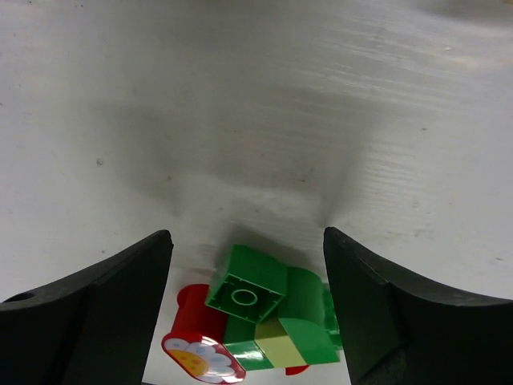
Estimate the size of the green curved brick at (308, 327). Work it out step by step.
Physical span ≈ 5.5 cm
Opposite edges: (291, 267), (319, 364)
Span in the image = √((319 − 291)² + (364 − 267)²) = 101 px
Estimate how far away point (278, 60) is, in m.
0.11
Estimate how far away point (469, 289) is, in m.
0.17
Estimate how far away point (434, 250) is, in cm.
15.7
